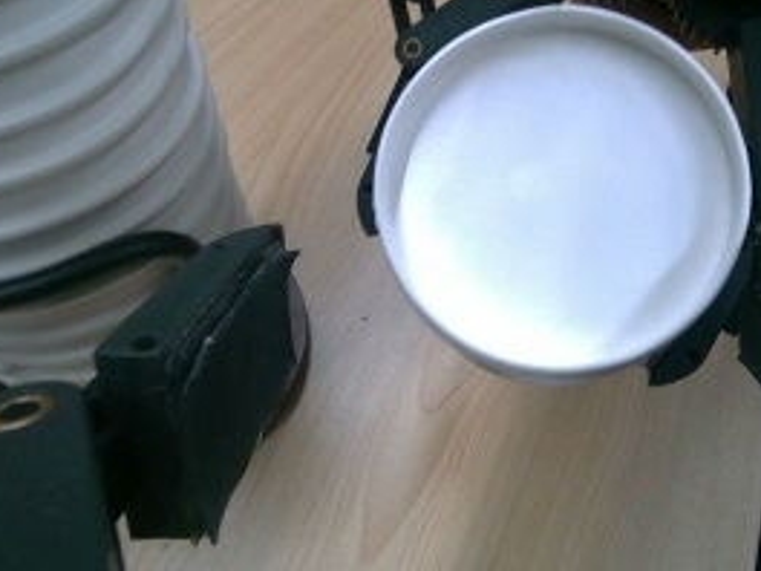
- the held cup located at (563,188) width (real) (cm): 6.1
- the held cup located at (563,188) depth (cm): 10.7
